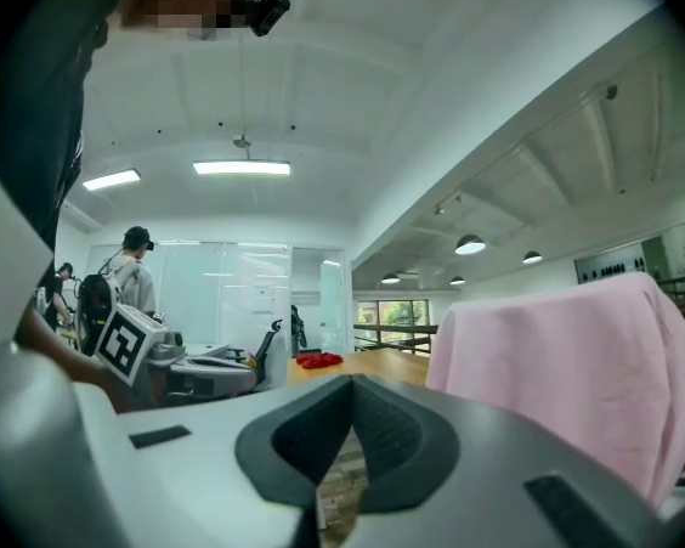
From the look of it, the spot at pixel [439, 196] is 5.2 feet from the camera.
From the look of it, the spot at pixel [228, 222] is 10.0 feet from the camera.
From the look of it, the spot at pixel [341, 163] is 9.8 feet from the camera.
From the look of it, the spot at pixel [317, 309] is 11.4 feet from the camera.
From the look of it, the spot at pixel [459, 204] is 12.9 feet from the camera.
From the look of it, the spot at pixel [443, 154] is 4.3 feet from the camera.
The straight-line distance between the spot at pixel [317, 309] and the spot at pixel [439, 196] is 9.1 feet.
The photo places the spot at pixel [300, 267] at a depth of 11.5 feet.
